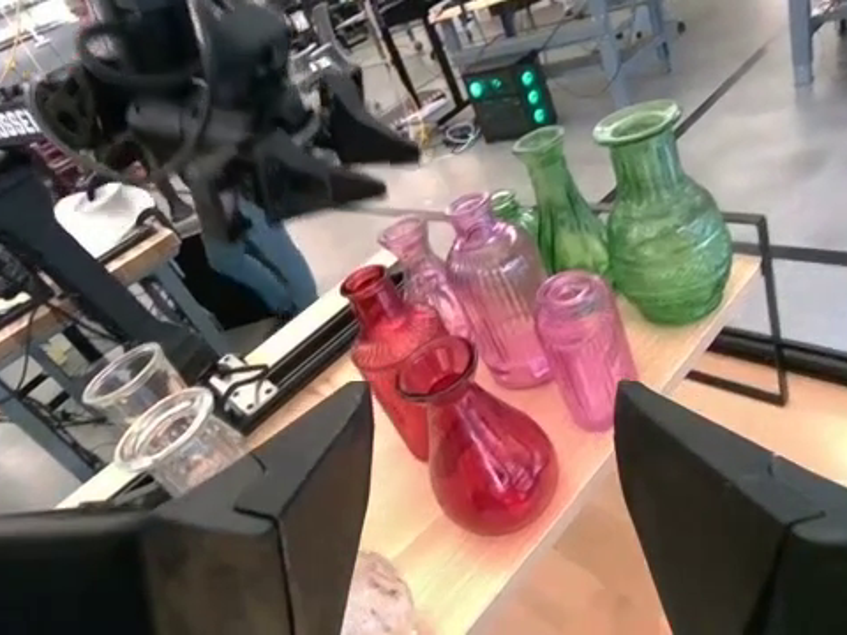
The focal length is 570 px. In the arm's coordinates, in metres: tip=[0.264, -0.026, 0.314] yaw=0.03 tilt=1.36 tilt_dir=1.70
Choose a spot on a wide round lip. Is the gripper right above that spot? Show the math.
Wide round lip: at (648, 117)
Spot straight below the gripper: below the image
Gap right in the image ≈ 0.090 m
Gap up in the image ≈ 0.253 m
Image right, in the arm's axes = (cos(yaw), sin(yaw)) = (cos(0.03), sin(0.03)) = (1.000, 0.030)
Image up, in the arm's axes = (-sin(yaw), cos(yaw)) = (-0.030, 1.000)
Move = gap right × image right + gap up × image up = 0.090 × (1.000, 0.030) + 0.253 × (-0.030, 1.000) = (0.082, 0.256) m
Goal = tip + move = (0.264, -0.026) + (0.082, 0.256) = (0.346, 0.230) m
Distance to move = √(0.082² + 0.256²) = 0.269 m
Lined up (within 0.02 m)? 0.269 ≥ 0.02, so no
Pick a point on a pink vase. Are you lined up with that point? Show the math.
Pink vase: at (581, 332)
Spot straight below the gripper: below the image
Gap right in the image ≈ 0.012 m
Gap up in the image ≈ 0.168 m
Image right, in the arm's axes = (cos(yaw), sin(yaw)) = (cos(0.03), sin(0.03)) = (1.000, 0.030)
Image up, in the arm's axes = (-sin(yaw), cos(yaw)) = (-0.030, 1.000)
Move = gap right × image right + gap up × image up = 0.012 × (1.000, 0.030) + 0.168 × (-0.030, 1.000) = (0.007, 0.168) m
Goal = tip + move = (0.264, -0.026) + (0.007, 0.168) = (0.271, 0.142) m
Distance to move = √(0.007² + 0.168²) = 0.168 m
Lined up (within 0.02 m)? 0.168 ≥ 0.02, so no
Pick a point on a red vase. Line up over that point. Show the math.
Red vase: at (494, 468)
Spot straight below the gripper: below the image
Gap right in the image ≈ -0.051 m
Gap up in the image ≈ 0.115 m
Image right, in the arm's axes = (cos(yaw), sin(yaw)) = (cos(0.03), sin(0.03)) = (1.000, 0.030)
Image up, in the arm's axes = (-sin(yaw), cos(yaw)) = (-0.030, 1.000)
Move = gap right × image right + gap up × image up = -0.051 × (1.000, 0.030) + 0.115 × (-0.030, 1.000) = (-0.054, 0.113) m
Goal = tip + move = (0.264, -0.026) + (-0.054, 0.113) = (0.210, 0.087) m
Distance to move = √((-0.054)² + 0.113²) = 0.125 m
Lined up already (within 0.02 m)? 0.125 ≥ 0.02, so no
